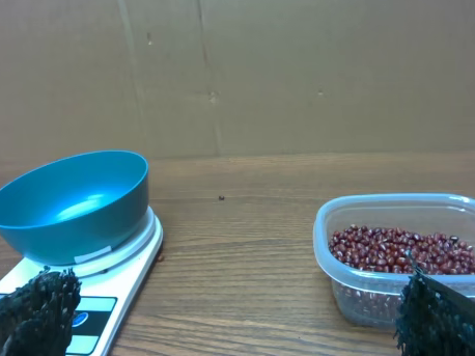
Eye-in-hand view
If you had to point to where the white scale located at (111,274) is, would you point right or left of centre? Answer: Left
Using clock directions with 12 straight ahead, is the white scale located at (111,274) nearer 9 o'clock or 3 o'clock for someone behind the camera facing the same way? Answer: 9 o'clock
